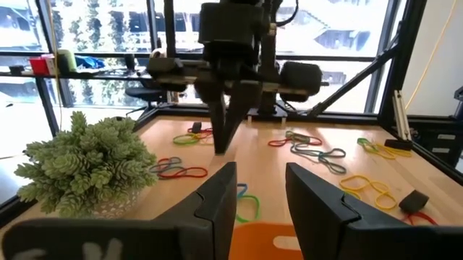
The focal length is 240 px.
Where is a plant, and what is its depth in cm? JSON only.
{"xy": [87, 169], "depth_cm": 26.0}
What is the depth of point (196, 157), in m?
0.511
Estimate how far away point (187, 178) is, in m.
0.433
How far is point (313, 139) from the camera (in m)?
0.618
